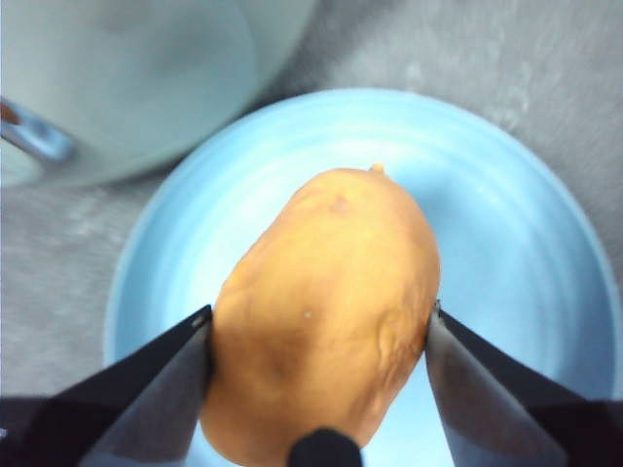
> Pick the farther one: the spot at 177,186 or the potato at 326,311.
the spot at 177,186
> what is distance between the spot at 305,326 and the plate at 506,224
Close to 130 millimeters.
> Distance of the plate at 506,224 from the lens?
The plate at 506,224 sits about 194 millimeters away.
